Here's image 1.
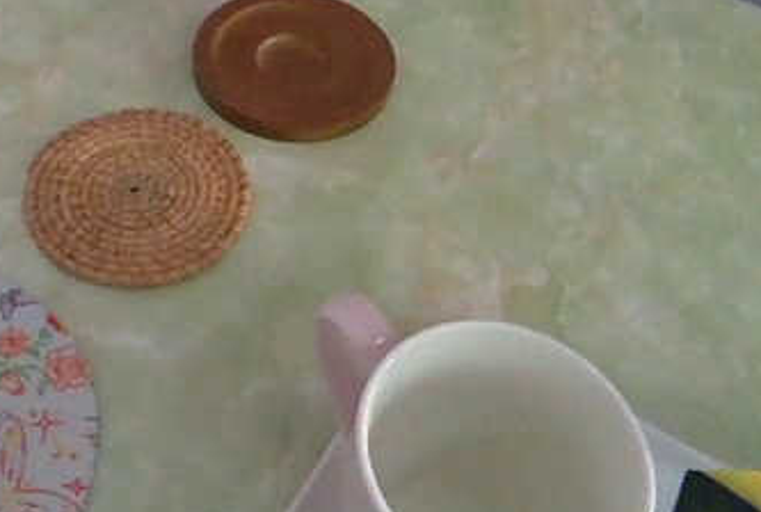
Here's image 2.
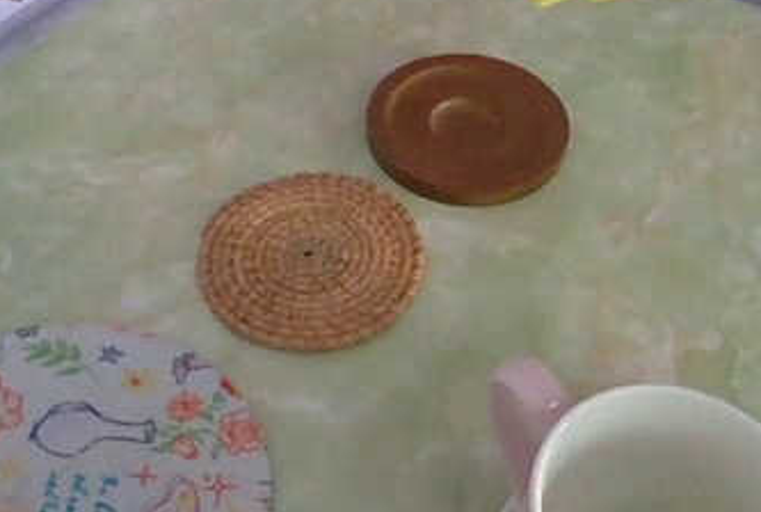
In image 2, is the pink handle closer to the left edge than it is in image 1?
no

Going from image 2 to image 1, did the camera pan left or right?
right

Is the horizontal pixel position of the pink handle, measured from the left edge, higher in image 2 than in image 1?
yes

